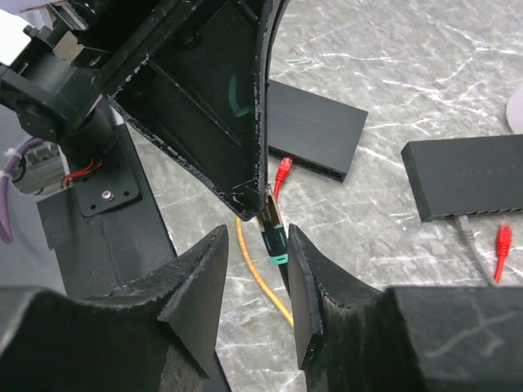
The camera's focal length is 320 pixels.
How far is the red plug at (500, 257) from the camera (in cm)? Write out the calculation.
Actual span ≈ 6.7 cm
Opposite edges: (496, 280), (507, 225)
Span in the image = sqrt((507 - 496)^2 + (280 - 225)^2) = 56 px
Distance = focal length * actual span / span in the image = 320 * 6.7 / 56 = 38.3 cm
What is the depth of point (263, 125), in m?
0.136
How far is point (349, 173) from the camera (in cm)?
41.2
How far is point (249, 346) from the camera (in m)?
0.329
